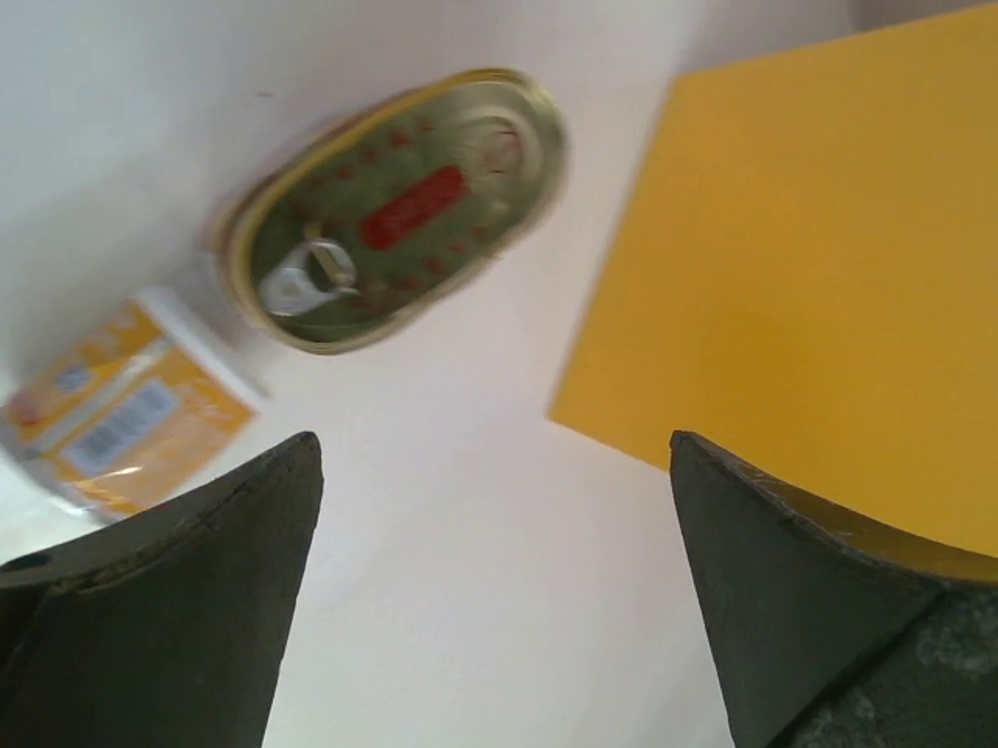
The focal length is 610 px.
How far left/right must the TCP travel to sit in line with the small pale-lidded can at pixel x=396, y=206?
Roughly 38 mm to the left for the small pale-lidded can at pixel x=396, y=206.
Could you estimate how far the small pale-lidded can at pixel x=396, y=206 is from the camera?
It's roughly 230 mm from the lens.
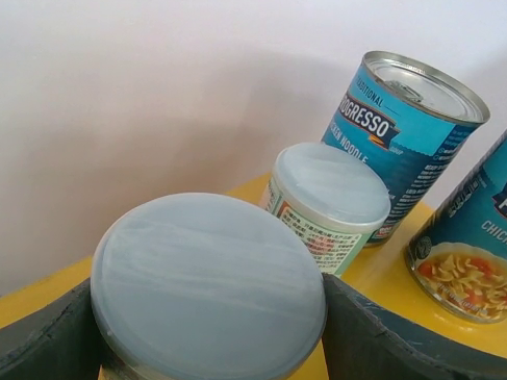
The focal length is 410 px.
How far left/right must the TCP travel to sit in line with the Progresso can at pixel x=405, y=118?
Roughly 110 mm to the right for the Progresso can at pixel x=405, y=118.
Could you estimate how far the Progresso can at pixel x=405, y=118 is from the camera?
It's roughly 232 mm from the lens.
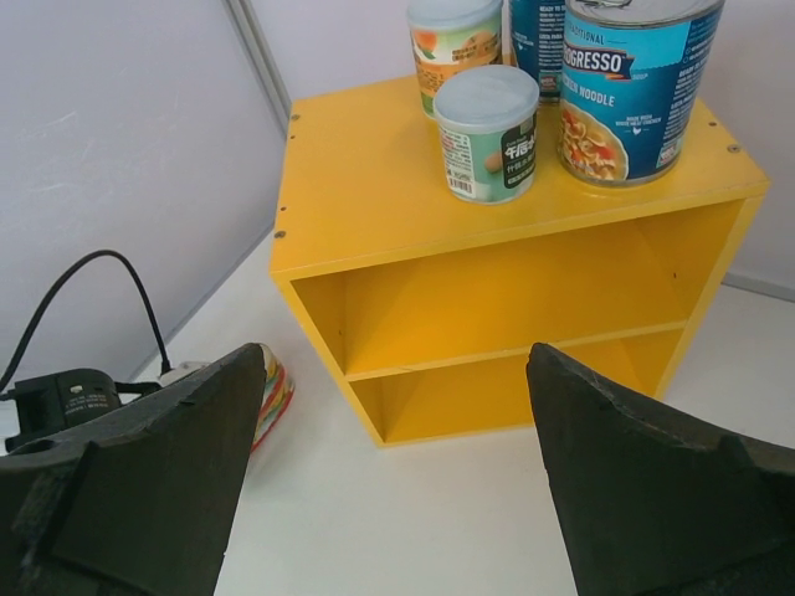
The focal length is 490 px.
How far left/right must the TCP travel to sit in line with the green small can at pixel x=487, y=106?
Roughly 57 mm to the right for the green small can at pixel x=487, y=106.
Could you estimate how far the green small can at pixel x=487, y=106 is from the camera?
It's roughly 303 mm from the lens.
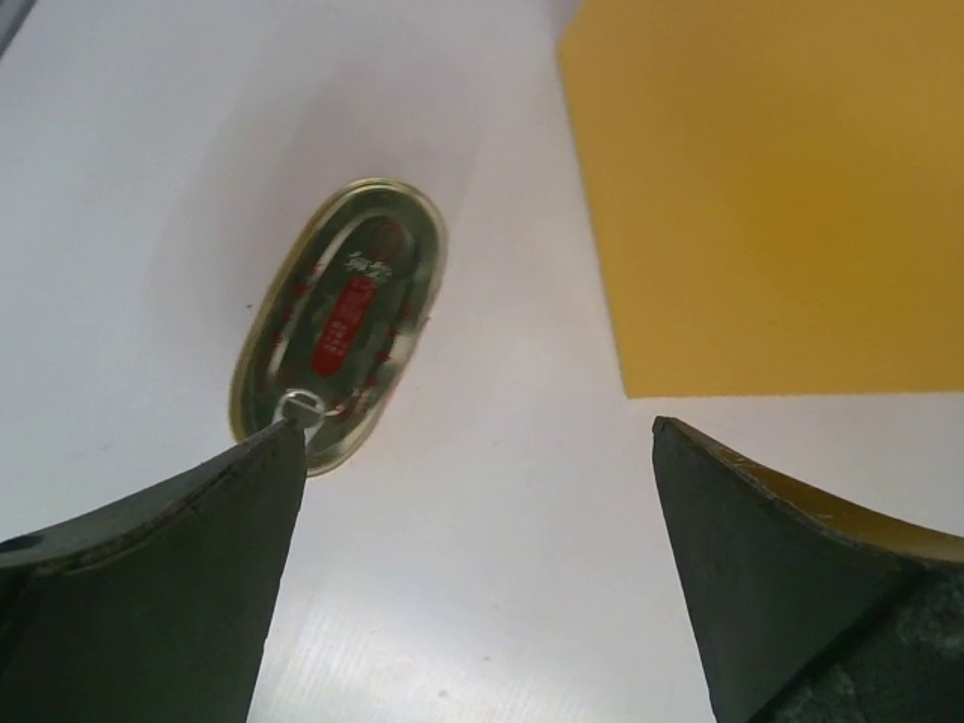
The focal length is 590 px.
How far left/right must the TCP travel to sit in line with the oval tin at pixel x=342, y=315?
Roughly 64 mm to the left for the oval tin.
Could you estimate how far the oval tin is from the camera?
It's roughly 274 mm from the lens.
